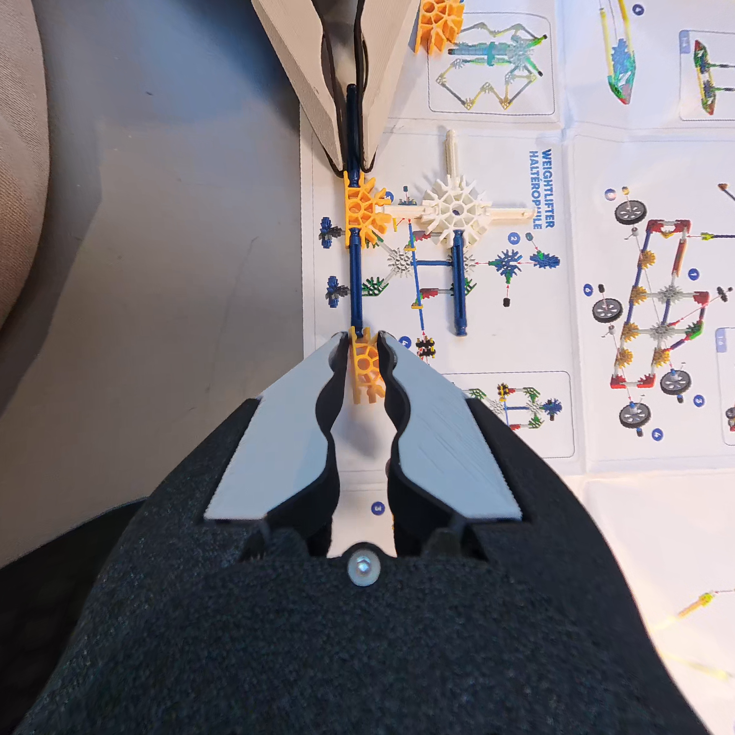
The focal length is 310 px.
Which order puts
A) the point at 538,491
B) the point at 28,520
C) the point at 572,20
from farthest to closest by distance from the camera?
the point at 572,20, the point at 28,520, the point at 538,491

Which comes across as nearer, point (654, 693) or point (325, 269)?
point (654, 693)

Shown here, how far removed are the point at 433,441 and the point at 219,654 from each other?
57 millimetres

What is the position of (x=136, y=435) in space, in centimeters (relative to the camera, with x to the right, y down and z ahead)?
(-11.1, 3.3, 14.8)

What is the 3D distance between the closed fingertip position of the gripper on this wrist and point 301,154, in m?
0.10

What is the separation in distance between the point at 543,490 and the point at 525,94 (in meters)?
0.21

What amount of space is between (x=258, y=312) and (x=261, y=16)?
0.371 ft

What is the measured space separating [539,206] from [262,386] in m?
0.18

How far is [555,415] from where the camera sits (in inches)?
6.46

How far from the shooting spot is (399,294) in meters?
0.16

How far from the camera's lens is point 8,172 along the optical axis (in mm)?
126

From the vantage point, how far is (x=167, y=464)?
0.488 ft

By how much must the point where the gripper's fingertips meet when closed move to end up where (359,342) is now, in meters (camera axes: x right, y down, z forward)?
(-0.004, 0.002, 0.004)

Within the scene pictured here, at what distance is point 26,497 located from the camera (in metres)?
0.14

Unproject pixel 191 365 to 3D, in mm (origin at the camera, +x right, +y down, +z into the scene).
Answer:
(-87, -1, 151)

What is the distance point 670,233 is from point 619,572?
0.673 feet

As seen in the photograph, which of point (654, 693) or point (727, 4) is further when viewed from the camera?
point (727, 4)

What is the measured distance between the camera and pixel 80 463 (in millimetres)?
145

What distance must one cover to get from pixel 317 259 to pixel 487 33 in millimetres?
158

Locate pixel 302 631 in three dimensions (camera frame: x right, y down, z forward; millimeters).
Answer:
(-9, 38, 44)

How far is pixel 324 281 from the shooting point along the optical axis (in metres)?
0.16

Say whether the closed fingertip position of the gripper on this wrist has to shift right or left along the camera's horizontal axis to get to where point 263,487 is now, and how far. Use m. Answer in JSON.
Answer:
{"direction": "left", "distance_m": 0.023}

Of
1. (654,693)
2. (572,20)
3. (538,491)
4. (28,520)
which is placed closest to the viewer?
(654,693)

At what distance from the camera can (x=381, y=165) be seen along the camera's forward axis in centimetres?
16.3

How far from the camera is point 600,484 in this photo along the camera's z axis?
0.16 metres

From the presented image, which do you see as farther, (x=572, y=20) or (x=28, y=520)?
(x=572, y=20)

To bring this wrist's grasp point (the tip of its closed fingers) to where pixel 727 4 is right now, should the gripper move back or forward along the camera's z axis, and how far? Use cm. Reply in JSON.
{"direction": "forward", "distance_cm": 2.7}
